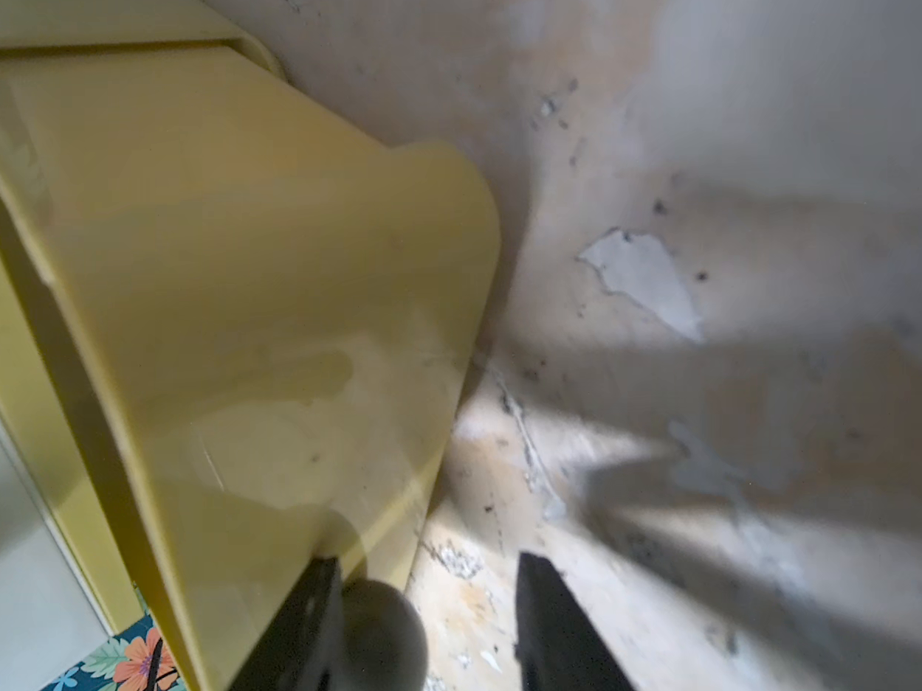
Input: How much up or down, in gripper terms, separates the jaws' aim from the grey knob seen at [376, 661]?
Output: Down: 1.3 centimetres
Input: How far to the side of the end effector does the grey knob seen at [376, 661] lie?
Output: Left: 0.8 centimetres
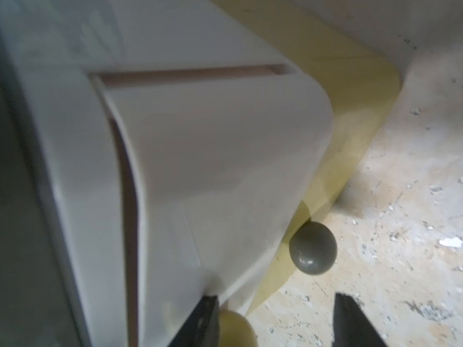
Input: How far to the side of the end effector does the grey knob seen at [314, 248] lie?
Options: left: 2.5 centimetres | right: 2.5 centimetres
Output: right: 2.5 centimetres
